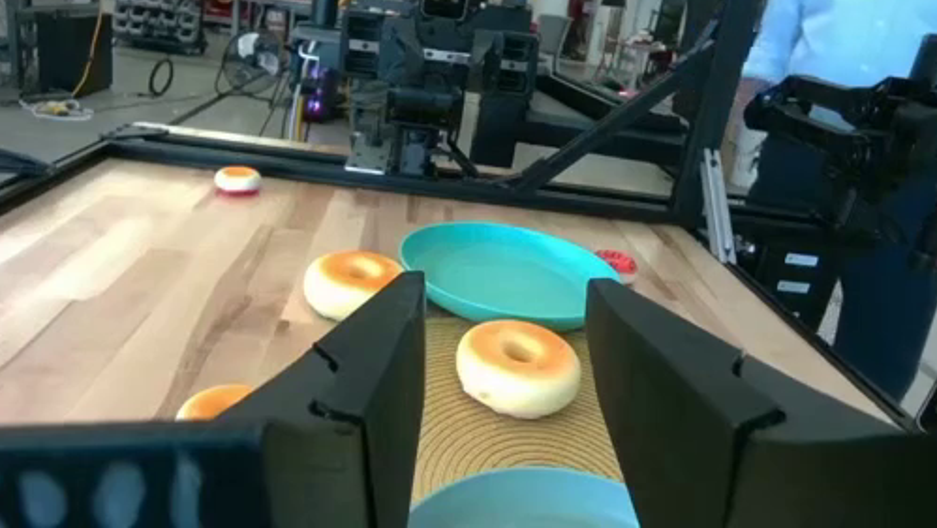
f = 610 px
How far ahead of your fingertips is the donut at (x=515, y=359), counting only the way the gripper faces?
Approx. 21.1 centimetres.

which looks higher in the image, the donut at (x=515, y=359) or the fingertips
The fingertips.

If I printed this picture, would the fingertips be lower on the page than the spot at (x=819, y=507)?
No.

